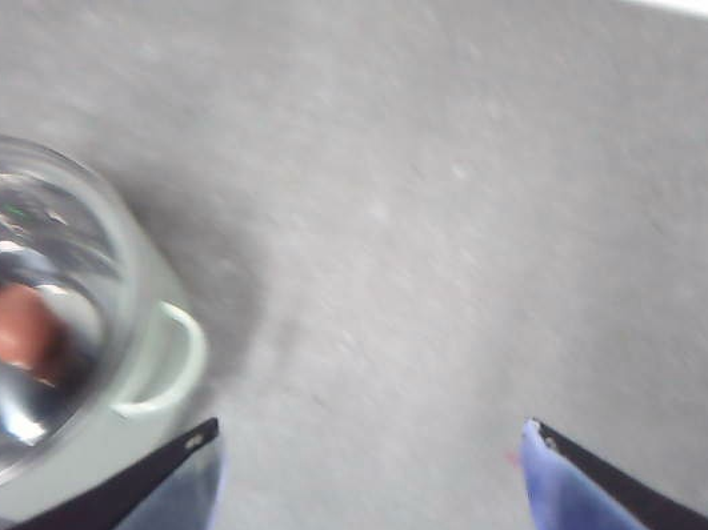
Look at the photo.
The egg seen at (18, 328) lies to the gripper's left.
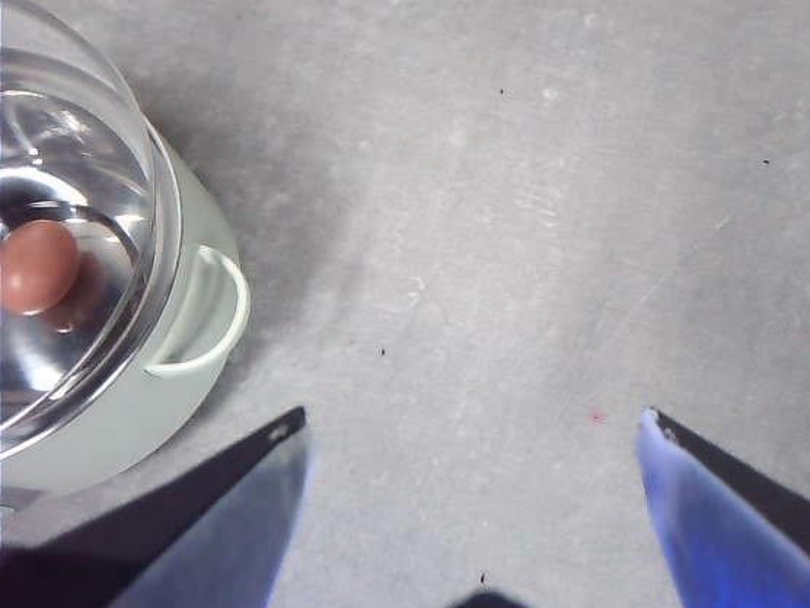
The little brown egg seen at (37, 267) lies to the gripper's left.
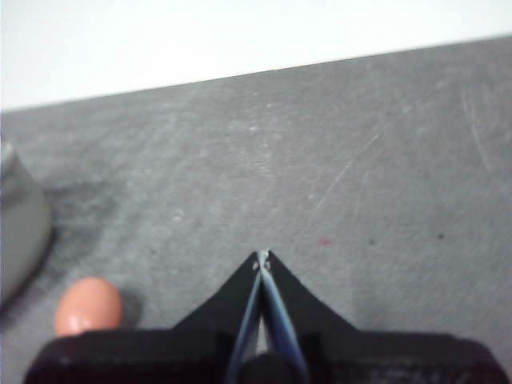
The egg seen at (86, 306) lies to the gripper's left.
